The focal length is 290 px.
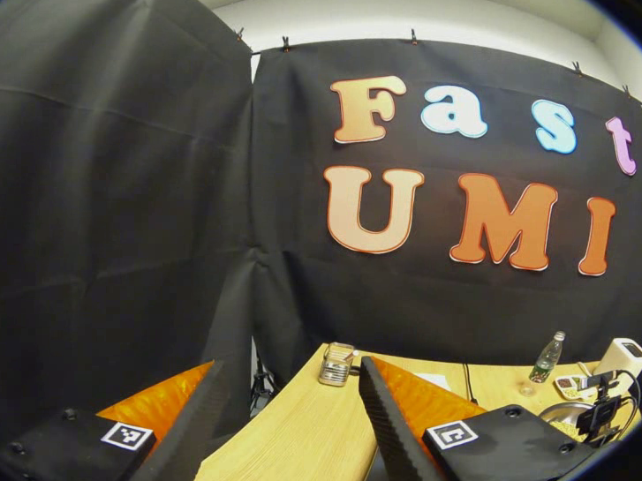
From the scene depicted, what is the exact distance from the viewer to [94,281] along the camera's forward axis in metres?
0.420

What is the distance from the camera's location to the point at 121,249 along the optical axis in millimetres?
489

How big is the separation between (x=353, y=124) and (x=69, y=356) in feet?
3.583

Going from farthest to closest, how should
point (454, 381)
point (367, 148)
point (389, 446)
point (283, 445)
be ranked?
point (367, 148)
point (454, 381)
point (283, 445)
point (389, 446)

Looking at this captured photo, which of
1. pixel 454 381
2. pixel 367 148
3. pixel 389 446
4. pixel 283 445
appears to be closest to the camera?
pixel 389 446

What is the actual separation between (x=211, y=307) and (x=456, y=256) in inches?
30.89

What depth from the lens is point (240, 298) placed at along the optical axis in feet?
3.109

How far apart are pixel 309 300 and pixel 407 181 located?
0.583 metres

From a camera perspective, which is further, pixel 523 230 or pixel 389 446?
pixel 523 230

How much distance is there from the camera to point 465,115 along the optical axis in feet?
2.531

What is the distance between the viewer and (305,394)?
1.918ft

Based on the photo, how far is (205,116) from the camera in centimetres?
71.5

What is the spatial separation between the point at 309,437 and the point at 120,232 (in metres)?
0.609

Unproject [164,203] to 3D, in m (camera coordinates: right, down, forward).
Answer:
(-0.377, -0.104, 0.605)

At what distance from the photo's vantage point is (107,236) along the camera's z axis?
45.1 cm

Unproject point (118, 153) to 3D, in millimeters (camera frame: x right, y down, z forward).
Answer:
(-419, -213, 456)

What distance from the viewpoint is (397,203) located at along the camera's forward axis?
87.7 cm

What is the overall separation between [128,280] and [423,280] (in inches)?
32.73

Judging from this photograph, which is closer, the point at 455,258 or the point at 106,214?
the point at 106,214

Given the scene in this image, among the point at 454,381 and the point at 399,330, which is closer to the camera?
the point at 454,381

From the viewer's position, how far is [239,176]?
92.2 cm

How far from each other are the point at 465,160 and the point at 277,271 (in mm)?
796

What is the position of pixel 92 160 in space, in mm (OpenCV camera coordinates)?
(-439, -182, 395)
